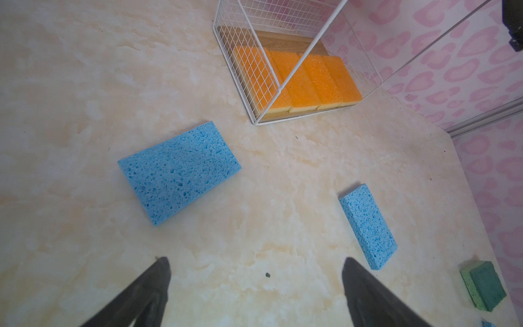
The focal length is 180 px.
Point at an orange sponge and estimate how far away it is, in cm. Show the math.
Position in the image: (335, 64)
Endpoints: (334, 56), (352, 104)
Apparent size = √((352 − 334)² + (104 − 56)²) = 51 px
True size ≈ 12.1 cm
Distance from the camera = focal length × true size / apparent size = 180 × 12.1 / 51 = 42.7 cm
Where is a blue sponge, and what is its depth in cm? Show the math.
Position in the image: (177, 169)
Endpoints: (165, 141), (198, 197)
Apparent size = √((198 − 165)² + (197 − 141)²) = 65 px
True size ≈ 7.4 cm
Distance from the camera = focal length × true size / apparent size = 180 × 7.4 / 65 = 20.5 cm
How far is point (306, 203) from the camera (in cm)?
29.7
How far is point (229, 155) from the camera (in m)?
0.250
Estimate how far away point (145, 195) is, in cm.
19.2
